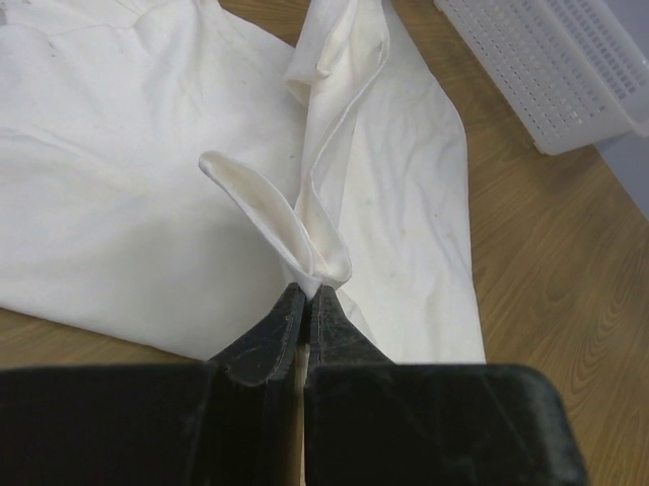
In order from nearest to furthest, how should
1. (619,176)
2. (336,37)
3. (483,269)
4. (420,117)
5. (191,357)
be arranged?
(191,357)
(336,37)
(483,269)
(420,117)
(619,176)

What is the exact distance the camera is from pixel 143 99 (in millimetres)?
239

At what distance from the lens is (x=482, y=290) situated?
1.127ft

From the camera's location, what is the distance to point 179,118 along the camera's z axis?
0.25 metres

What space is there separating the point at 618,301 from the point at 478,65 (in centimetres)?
34.6

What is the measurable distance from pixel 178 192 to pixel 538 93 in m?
0.46

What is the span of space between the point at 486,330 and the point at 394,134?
0.18m

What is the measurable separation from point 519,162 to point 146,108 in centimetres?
41.7

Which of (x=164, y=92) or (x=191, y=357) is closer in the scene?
(x=191, y=357)

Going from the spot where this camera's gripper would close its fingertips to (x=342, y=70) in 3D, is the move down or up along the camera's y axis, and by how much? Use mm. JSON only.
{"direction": "up", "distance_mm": 123}

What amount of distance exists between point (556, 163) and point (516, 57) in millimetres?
149

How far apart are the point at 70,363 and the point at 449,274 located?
25.3 cm

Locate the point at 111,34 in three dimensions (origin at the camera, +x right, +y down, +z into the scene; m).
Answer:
(-0.136, -0.135, 0.247)

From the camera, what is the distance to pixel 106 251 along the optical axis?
0.19 metres

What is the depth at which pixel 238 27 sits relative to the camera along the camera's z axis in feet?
1.02

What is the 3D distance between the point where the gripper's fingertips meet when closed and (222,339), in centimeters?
8.1

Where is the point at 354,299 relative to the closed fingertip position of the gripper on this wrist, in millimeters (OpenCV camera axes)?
(23, 16, 104)

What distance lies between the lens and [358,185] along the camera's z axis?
0.30 metres

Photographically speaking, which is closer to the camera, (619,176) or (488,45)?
(488,45)

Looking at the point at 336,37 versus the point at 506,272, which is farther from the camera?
the point at 506,272

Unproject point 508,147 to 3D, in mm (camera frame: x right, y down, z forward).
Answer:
(219, -123, 477)

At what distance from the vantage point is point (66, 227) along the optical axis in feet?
0.61

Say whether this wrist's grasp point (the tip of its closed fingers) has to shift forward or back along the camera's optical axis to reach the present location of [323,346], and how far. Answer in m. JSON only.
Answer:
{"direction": "back", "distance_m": 0.063}

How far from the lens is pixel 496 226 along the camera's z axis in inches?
15.54

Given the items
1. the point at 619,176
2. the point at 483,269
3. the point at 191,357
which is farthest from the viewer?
the point at 619,176

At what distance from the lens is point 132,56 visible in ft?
0.82

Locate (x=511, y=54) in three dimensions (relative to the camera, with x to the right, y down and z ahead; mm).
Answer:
(229, -243, 489)
